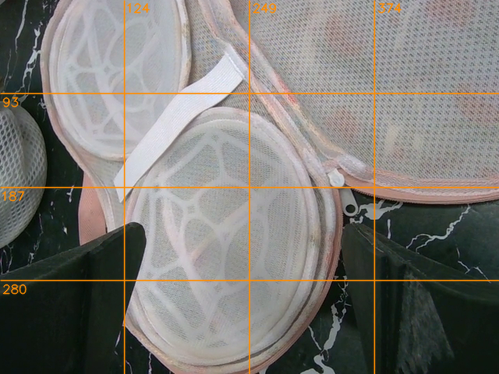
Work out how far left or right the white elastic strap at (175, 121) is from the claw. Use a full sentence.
Measured sideways from the fingers, the position of the white elastic strap at (175, 121) is 4.6 cm to the left.
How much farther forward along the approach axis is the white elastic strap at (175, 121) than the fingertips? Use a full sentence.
The axial distance from the jaws to the white elastic strap at (175, 121) is 9.5 cm.
